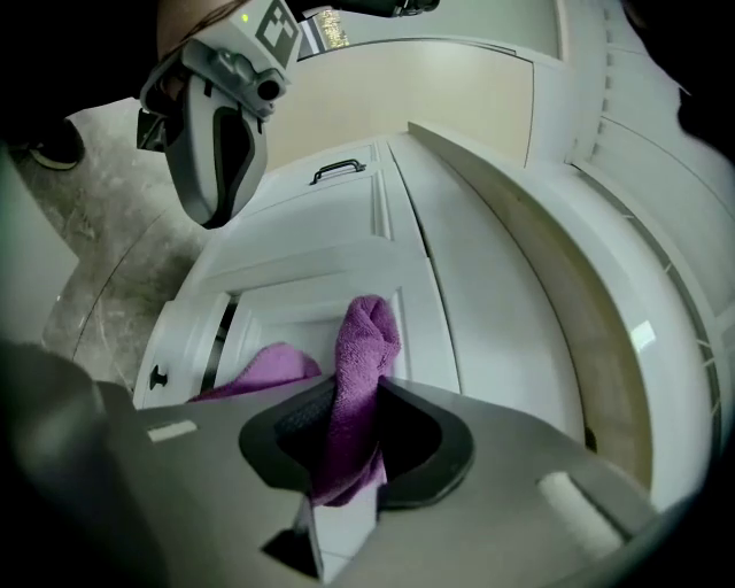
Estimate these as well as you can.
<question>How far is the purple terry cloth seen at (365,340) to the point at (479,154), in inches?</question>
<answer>10.8 inches</answer>
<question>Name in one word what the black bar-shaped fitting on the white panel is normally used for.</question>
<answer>Pulling</answer>
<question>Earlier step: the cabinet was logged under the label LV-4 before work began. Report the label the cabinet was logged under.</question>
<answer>The cabinet was logged under the label LV-4.</answer>
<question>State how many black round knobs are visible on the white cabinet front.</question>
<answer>There is one black knob.</answer>
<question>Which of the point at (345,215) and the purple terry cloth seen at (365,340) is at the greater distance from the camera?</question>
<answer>the point at (345,215)</answer>
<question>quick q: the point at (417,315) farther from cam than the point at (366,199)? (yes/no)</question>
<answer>no</answer>
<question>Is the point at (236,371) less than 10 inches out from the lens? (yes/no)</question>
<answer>yes</answer>
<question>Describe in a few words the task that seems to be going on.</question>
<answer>Wiping a cabinet with a towel</answer>
